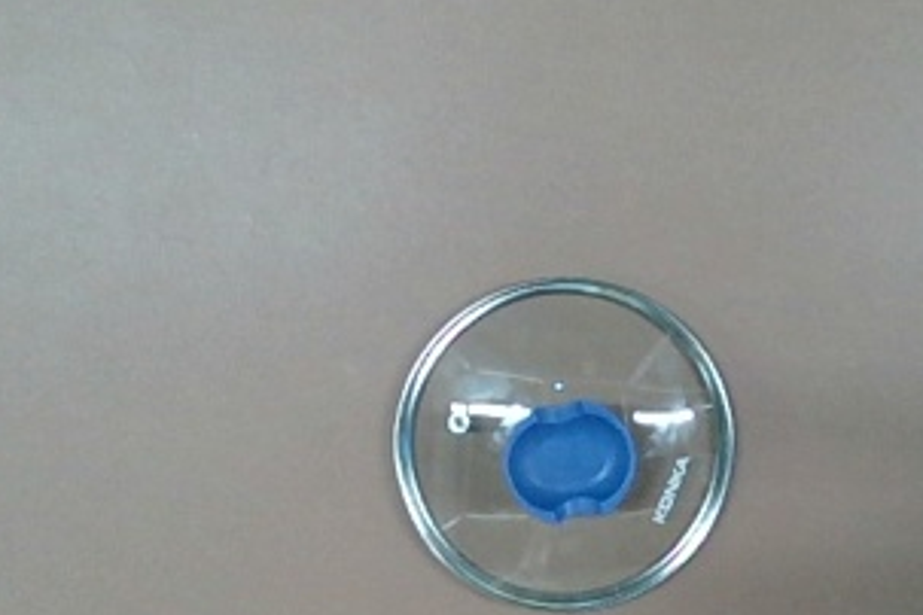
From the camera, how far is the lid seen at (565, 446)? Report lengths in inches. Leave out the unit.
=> 22.2
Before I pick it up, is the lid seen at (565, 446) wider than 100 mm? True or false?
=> true
